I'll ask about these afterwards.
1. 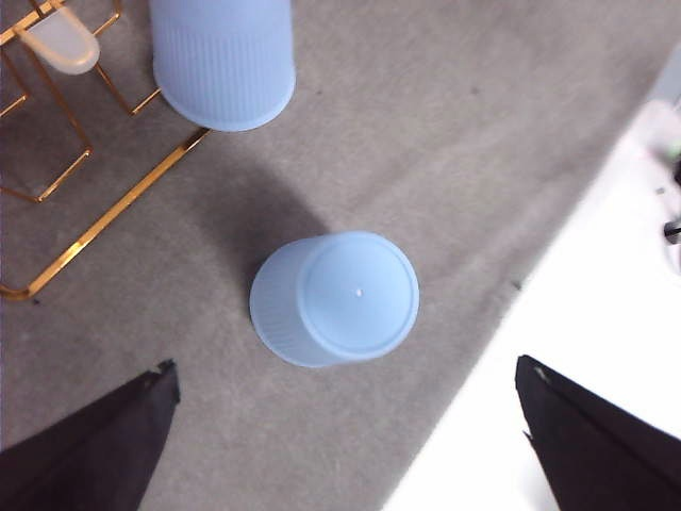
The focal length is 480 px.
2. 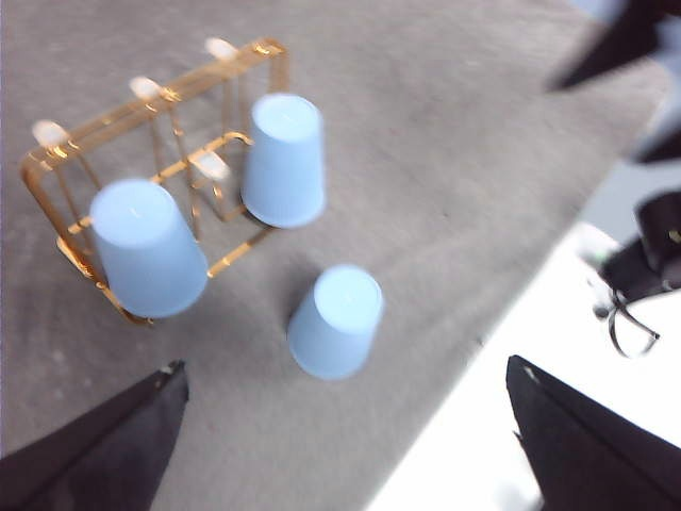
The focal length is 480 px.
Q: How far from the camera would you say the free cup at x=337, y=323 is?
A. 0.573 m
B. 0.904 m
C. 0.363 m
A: C. 0.363 m
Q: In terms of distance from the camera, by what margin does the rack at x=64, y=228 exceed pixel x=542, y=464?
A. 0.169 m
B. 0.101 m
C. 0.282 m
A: C. 0.282 m
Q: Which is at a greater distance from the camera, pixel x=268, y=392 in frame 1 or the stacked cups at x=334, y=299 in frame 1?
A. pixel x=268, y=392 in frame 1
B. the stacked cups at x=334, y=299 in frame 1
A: A. pixel x=268, y=392 in frame 1
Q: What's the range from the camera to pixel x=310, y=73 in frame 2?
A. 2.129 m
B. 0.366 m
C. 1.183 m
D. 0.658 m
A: D. 0.658 m
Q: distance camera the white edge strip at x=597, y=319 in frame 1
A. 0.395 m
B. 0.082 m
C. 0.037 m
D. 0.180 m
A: A. 0.395 m
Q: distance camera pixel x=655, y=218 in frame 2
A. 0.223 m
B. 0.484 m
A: B. 0.484 m
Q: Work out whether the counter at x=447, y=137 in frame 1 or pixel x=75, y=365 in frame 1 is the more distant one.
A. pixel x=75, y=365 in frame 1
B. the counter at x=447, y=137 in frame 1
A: B. the counter at x=447, y=137 in frame 1
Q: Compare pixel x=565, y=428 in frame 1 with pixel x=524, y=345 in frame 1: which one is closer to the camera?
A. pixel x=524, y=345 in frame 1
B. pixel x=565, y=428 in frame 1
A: B. pixel x=565, y=428 in frame 1
